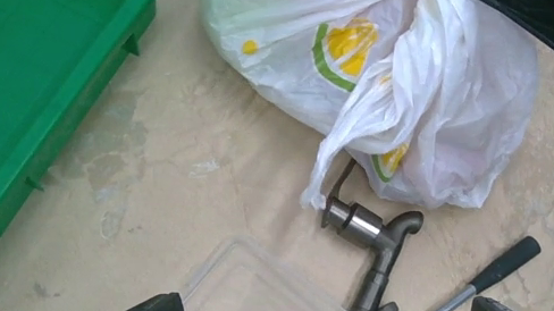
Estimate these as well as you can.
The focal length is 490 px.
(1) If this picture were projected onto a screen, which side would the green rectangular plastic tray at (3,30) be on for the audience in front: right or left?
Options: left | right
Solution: left
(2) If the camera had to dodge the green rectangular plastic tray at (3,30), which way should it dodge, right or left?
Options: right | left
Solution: right
